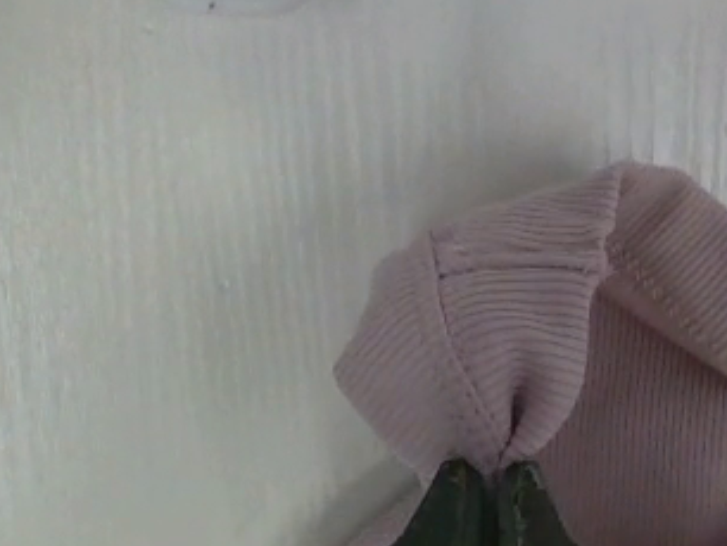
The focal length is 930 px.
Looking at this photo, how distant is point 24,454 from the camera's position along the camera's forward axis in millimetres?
203

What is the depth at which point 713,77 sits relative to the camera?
19.4cm

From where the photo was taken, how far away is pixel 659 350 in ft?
0.588

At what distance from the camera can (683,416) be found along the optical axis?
178 mm

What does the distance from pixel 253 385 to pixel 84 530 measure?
0.161ft

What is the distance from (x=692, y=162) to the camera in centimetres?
19.7

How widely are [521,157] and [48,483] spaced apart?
0.122 meters

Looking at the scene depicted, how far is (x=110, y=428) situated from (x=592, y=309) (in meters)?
0.104

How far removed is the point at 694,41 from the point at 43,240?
139mm

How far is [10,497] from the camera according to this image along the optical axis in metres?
0.204

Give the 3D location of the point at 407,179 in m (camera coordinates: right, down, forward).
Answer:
(0.009, -0.019, 0.196)

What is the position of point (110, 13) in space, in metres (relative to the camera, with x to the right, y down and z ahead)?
(-0.047, -0.049, 0.189)

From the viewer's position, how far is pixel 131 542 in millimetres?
207

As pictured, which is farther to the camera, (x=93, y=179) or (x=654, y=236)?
(x=93, y=179)

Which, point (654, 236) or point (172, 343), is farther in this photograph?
point (172, 343)

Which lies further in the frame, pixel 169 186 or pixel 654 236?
pixel 169 186

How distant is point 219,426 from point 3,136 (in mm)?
71

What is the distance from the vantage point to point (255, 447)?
204 millimetres

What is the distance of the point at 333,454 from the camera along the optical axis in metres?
0.205

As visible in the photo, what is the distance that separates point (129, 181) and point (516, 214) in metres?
0.080

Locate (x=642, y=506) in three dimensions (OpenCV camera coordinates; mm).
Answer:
(57, 48, 182)
